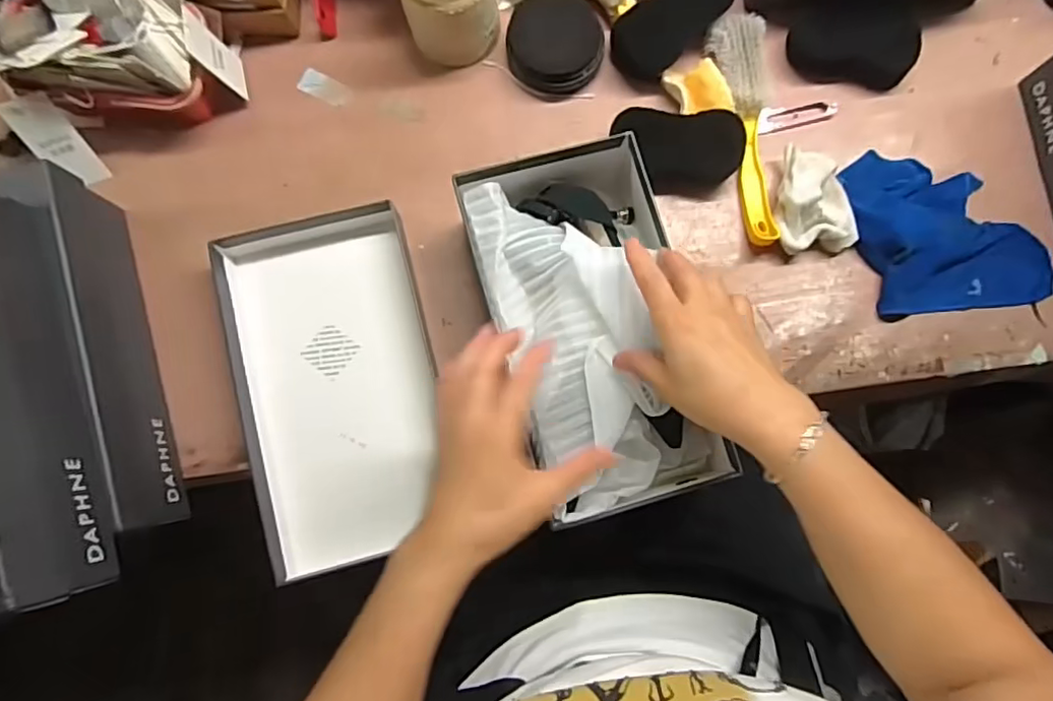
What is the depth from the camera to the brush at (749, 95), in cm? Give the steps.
Edges: (738, 12), (753, 246)
True size across the view: about 22.9 cm
Apparent size = sqrt((753 - 738)^2 + (246 - 12)^2) = 234 px
Focal length: about 600 px
Depth = focal length * true size / apparent size = 600 * 22.9 / 234 = 58.7 cm
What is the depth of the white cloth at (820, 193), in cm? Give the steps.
Edges: (791, 144), (791, 255)
True size across the view: about 10.7 cm
Apparent size = 255 - 144 = 111 px
Depth = focal length * true size / apparent size = 600 * 10.7 / 111 = 57.8 cm
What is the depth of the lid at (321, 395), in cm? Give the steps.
Edges: (299, 221), (372, 559)
True size across the view: about 31.1 cm
Apparent size = sqrt((372 - 299)^2 + (559 - 221)^2) = 346 px
Depth = focal length * true size / apparent size = 600 * 31.1 / 346 = 53.9 cm
